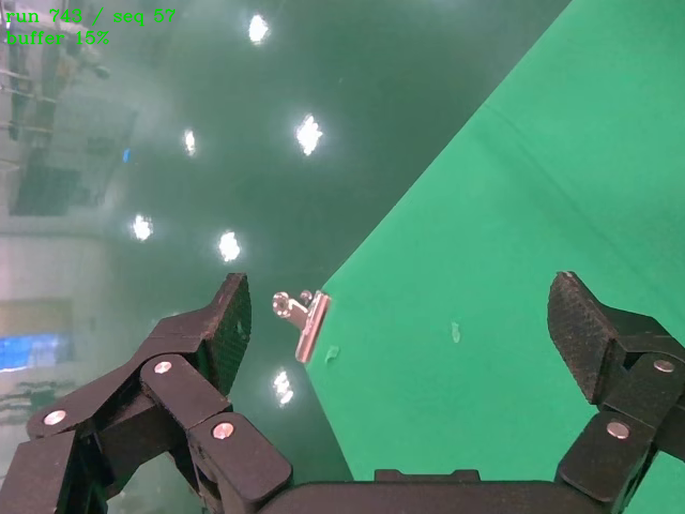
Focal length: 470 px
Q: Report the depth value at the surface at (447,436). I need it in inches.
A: 13.3 in.
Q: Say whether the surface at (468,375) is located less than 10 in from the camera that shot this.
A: No.
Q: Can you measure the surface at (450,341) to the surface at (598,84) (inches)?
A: 7.7 in.
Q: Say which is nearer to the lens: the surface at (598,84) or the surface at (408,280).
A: The surface at (598,84).
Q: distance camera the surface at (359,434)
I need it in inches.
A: 15.8 in.
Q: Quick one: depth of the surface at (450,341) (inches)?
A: 13.3 in.
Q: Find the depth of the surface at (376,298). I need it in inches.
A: 15.3 in.
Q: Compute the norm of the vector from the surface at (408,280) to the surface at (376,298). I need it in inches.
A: 1.5 in.
